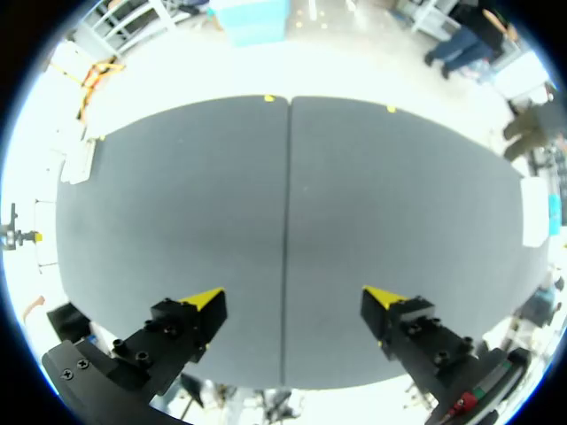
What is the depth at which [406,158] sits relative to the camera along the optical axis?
0.332m

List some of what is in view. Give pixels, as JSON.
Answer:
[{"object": "bag", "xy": [78, 159]}]

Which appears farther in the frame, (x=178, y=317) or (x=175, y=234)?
(x=175, y=234)

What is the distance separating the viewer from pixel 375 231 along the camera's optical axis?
0.331 meters

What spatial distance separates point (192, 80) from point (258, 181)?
0.351 meters

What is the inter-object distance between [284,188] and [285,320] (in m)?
0.252

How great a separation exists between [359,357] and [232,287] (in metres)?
0.325

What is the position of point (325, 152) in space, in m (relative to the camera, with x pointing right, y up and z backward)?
(0.061, 0.126, -0.331)

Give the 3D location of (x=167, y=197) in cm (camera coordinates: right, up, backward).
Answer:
(-26.1, 4.9, -32.9)

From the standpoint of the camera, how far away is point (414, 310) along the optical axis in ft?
0.215

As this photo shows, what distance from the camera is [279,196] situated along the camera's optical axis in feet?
1.084

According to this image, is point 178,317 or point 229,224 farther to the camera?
point 229,224

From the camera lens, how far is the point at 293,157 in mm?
331

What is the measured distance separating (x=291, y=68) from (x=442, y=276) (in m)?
0.613

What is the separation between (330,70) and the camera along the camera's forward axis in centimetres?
34.1

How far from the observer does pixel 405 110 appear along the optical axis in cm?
33.4

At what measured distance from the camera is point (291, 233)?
0.330 m
